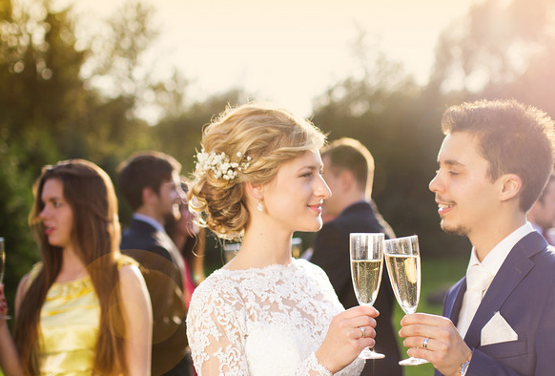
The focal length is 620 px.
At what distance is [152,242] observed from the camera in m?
4.86

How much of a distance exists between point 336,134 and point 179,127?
8.79 metres

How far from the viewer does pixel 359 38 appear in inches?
1053

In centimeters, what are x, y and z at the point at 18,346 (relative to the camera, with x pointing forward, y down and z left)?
(349, 89, 146)

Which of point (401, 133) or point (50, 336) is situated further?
point (401, 133)

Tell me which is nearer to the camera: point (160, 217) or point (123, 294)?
point (123, 294)

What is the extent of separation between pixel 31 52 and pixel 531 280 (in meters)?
20.2

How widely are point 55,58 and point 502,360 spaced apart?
20.4m

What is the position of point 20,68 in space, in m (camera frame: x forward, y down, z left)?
(19.69, -3.69, 7.95)

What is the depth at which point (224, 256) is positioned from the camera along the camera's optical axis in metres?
3.91

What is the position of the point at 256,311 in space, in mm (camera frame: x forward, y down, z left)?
(2426, 487, 84)

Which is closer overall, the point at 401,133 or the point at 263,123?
the point at 263,123

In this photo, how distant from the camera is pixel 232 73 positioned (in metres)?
31.8

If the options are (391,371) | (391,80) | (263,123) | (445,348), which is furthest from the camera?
(391,80)

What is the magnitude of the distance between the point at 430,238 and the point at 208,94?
48.5 ft

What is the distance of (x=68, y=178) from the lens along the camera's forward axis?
12.3 feet

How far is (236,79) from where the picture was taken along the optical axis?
31865 mm

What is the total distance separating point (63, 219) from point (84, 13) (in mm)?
19632

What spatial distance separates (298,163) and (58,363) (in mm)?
1836

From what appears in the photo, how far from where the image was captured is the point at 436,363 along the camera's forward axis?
6.42 ft

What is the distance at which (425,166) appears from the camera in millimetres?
22331

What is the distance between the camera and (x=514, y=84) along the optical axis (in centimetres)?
2079

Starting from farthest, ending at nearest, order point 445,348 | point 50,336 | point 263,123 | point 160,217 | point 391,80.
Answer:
point 391,80 → point 160,217 → point 50,336 → point 263,123 → point 445,348
